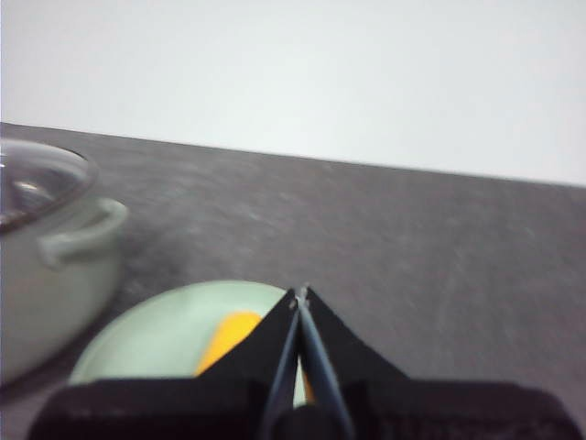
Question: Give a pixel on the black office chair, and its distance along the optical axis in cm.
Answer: Not visible.

